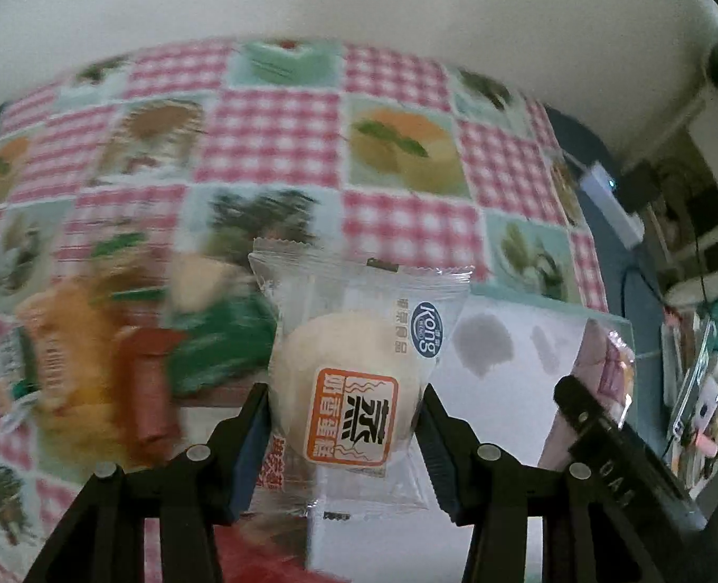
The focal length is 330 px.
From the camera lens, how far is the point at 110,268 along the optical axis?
0.573ft

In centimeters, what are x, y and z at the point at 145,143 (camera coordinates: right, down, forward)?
(-19.5, -14.2, 23.3)

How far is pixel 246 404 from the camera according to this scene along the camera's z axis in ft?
0.318

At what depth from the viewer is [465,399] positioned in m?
0.213

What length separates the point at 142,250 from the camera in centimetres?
18.5

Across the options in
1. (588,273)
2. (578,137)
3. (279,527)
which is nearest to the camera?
(279,527)

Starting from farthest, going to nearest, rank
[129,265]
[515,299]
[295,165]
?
[295,165] > [515,299] > [129,265]

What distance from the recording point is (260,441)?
0.091m

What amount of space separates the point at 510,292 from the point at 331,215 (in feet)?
0.479

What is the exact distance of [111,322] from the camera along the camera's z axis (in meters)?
0.140

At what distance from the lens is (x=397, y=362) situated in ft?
0.339

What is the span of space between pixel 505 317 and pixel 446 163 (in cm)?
15.3

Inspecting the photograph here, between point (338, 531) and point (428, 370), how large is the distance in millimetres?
144

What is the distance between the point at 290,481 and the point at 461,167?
29.6 centimetres

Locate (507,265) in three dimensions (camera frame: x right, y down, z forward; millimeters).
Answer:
(129, -24, 263)

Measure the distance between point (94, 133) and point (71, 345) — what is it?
26.1 centimetres

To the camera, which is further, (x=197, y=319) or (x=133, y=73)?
(x=133, y=73)

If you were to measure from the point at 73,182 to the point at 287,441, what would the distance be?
1.033ft

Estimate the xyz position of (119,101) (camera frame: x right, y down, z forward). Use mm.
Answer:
(-257, -216, 238)

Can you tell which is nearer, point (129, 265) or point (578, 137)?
point (129, 265)

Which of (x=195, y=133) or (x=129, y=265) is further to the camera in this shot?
(x=195, y=133)

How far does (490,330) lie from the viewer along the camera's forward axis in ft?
0.768

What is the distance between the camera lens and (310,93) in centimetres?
27.9
